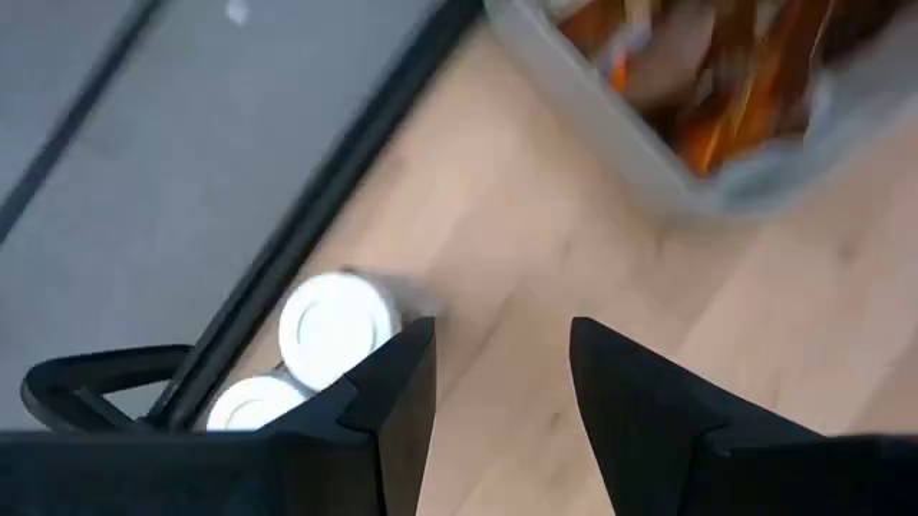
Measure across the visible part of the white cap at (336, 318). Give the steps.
Real size ≈ 4.3 cm
Opposite edges: (284, 359), (377, 287)
Apparent size = √((377 - 284)² + (359 - 287)²) = 118 px
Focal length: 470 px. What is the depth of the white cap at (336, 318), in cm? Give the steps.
Depth = focal length × real size / apparent size = 470 × 4.3 / 118 = 17.1 cm
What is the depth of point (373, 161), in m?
0.283
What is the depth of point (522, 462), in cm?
26.1
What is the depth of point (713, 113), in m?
0.223
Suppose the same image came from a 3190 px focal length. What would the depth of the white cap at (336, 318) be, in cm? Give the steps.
Depth = focal length × real size / apparent size = 3190 × 4.3 / 118 = 116.2 cm
